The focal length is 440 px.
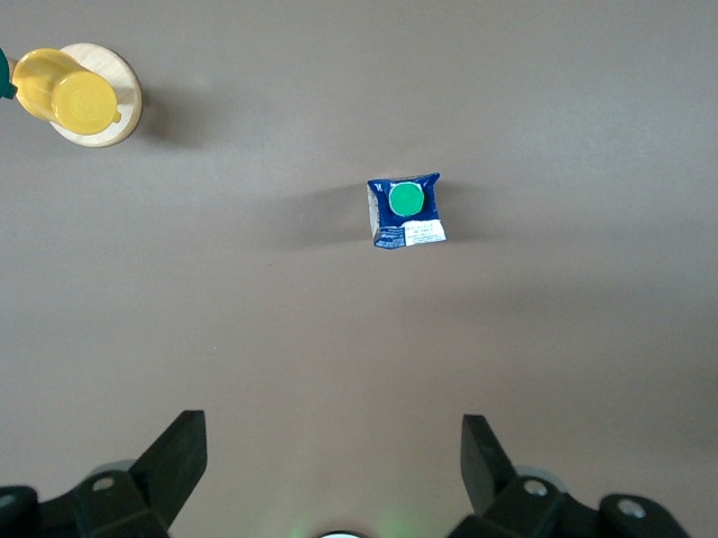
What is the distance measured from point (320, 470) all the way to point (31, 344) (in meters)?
0.482

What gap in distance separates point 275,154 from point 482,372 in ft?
1.455

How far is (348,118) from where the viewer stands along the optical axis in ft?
1.938

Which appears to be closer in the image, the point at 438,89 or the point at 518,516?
the point at 518,516

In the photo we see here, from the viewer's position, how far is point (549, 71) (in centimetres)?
57.9

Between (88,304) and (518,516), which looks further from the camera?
(88,304)

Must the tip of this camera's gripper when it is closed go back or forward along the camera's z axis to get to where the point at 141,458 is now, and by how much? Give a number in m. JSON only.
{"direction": "back", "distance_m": 0.049}

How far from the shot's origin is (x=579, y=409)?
67.5cm

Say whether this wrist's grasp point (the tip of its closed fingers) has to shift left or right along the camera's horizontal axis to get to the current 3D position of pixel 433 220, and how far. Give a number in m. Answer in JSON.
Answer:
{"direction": "right", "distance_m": 0.078}

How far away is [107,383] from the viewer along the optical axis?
2.181 feet

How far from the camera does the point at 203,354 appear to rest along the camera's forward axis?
0.656 meters

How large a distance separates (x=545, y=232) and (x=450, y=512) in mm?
475

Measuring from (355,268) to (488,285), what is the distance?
197 millimetres

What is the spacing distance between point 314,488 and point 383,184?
52.4 centimetres

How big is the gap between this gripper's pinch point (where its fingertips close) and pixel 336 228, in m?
0.474

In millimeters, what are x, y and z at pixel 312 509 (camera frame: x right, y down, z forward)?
(-82, 386, 707)

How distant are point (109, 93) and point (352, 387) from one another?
0.492m

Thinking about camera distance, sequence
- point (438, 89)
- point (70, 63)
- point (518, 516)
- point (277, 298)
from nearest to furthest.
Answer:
1. point (518, 516)
2. point (70, 63)
3. point (438, 89)
4. point (277, 298)

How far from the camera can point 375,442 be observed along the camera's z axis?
68.4 centimetres

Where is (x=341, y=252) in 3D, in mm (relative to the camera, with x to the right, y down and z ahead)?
(-30, -30, 626)

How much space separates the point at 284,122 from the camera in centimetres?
59.2

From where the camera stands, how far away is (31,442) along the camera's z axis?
682 millimetres

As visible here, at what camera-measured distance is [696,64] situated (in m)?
0.578

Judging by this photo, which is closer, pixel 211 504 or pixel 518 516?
pixel 518 516

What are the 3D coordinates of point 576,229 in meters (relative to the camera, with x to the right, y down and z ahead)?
(0.306, -0.064, 0.620)

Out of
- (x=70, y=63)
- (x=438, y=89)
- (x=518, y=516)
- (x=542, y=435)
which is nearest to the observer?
(x=518, y=516)

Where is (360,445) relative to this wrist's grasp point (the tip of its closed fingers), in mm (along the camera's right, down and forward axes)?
(7, 209, 521)
